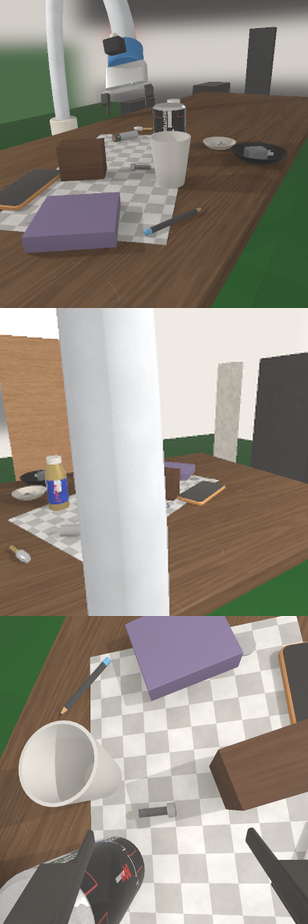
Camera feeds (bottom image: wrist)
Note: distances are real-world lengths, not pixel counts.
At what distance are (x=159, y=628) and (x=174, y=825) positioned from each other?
9.08 inches

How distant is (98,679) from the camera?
0.262 metres

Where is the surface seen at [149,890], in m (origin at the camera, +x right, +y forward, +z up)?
(-0.005, 0.204, -0.127)

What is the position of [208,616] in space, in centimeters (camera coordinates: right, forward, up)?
(6.2, 22.4, 17.6)

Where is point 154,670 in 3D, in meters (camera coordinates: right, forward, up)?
(0.000, 0.224, 0.115)

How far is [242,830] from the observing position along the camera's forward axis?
7.89 inches

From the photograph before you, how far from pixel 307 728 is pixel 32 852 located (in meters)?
0.306

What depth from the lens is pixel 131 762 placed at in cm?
23.3

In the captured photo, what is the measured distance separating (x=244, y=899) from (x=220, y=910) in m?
0.025

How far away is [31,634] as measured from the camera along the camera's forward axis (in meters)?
1.418

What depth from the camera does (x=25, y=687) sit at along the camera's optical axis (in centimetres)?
133.8

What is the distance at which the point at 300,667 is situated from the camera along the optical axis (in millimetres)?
212

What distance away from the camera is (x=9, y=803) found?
252 mm

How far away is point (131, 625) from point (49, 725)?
0.174m

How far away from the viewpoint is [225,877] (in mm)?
195

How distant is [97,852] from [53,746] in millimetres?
104

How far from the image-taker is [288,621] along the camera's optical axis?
0.233 meters
